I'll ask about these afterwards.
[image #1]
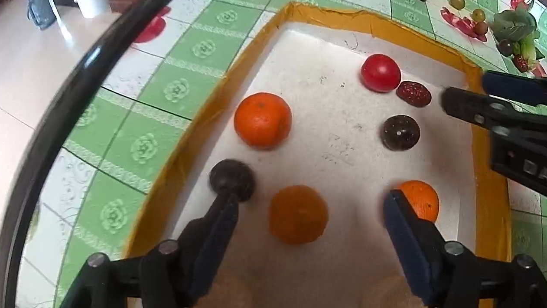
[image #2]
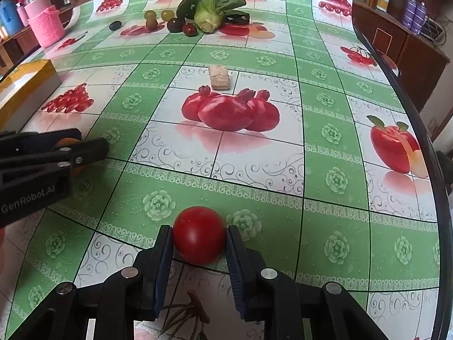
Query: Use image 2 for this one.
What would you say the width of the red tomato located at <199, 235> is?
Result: 3 centimetres
